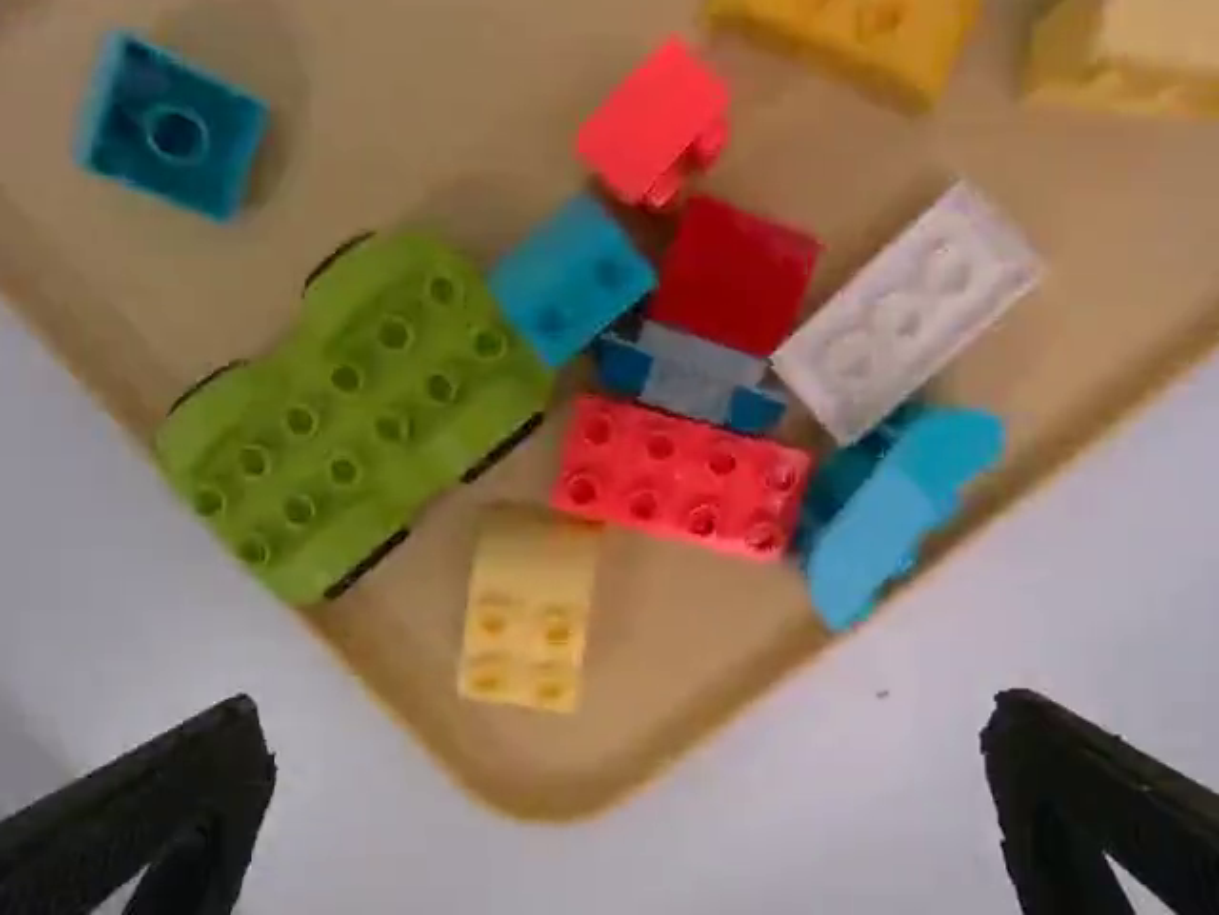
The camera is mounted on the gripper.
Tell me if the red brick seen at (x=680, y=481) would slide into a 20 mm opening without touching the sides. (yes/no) no
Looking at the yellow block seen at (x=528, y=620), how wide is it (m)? approximately 0.032 m
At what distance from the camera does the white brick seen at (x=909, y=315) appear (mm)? approximately 185 mm
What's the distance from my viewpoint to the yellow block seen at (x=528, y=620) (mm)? approximately 195 mm
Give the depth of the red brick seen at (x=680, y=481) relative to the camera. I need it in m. approximately 0.195 m
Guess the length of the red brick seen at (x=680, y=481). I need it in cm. approximately 6.3 cm
